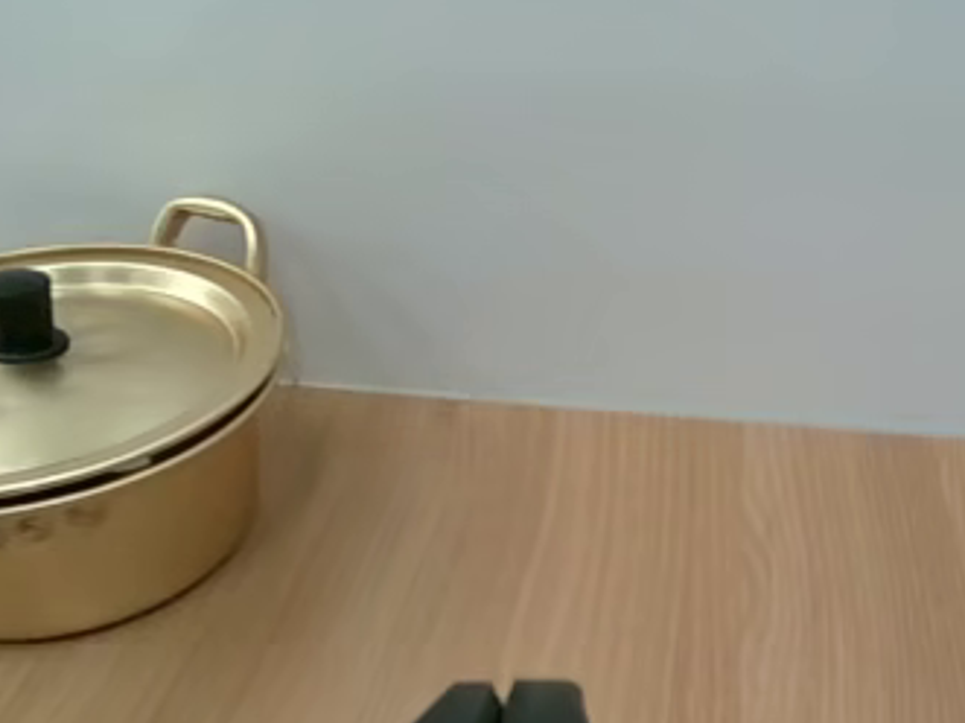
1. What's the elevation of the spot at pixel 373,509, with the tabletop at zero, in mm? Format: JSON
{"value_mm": 0}
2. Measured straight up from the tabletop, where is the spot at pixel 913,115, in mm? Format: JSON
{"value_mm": 142}
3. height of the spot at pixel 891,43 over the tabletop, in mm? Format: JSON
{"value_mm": 168}
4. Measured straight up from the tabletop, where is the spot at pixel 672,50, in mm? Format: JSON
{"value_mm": 161}
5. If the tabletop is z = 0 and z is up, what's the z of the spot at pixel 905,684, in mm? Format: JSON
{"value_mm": 0}
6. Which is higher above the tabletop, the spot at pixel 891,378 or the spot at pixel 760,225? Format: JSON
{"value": "spot at pixel 760,225"}
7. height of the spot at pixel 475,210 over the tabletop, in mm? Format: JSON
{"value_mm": 91}
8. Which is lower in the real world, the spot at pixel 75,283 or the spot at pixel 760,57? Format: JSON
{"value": "spot at pixel 75,283"}
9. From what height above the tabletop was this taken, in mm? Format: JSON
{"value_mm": 269}
